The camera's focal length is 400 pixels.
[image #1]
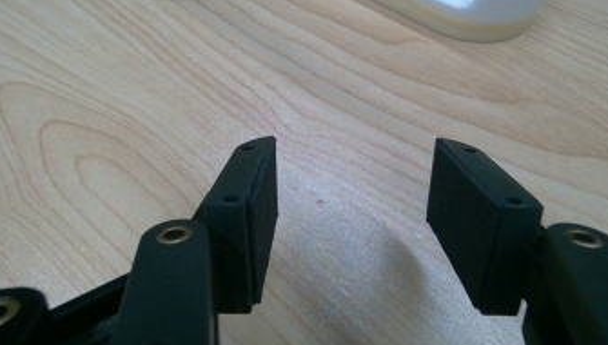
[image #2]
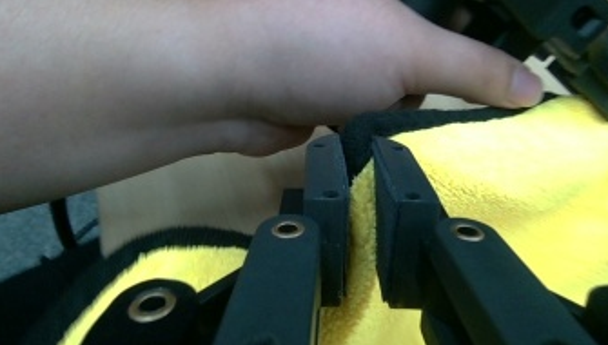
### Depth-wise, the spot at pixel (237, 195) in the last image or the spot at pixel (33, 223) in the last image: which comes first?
The spot at pixel (237, 195) in the last image.

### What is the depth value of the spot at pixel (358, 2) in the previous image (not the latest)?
Close to 18.0 cm.

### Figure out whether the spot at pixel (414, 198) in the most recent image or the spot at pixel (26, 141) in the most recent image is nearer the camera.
The spot at pixel (414, 198) in the most recent image is closer to the camera.

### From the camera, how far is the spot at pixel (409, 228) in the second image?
I'd say 7.8 cm.

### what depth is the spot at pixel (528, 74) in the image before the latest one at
Roughly 15.6 cm.

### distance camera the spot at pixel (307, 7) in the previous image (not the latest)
I'd say 17.8 cm.

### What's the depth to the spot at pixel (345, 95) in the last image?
Around 12.7 cm.

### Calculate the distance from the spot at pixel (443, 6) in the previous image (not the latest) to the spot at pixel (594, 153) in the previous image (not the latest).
It's about 8.1 cm.

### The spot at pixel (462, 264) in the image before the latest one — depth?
It's roughly 8.3 cm from the lens.

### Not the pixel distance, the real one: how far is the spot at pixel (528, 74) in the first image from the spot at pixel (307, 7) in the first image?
Close to 10.0 cm.

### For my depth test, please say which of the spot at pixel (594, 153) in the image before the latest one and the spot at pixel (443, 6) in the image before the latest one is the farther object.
Farther: the spot at pixel (443, 6) in the image before the latest one

